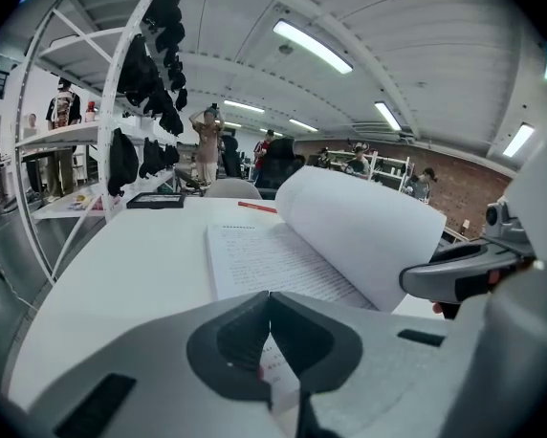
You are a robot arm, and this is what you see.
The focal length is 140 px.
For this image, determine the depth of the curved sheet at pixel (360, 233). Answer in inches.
6.3 inches

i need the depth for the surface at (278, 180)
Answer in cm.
120.3 centimetres

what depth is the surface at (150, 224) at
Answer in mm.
233 millimetres

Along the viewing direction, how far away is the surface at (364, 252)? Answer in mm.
153 millimetres

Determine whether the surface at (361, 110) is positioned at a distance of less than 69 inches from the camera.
No

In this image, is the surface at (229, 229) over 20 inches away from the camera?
No

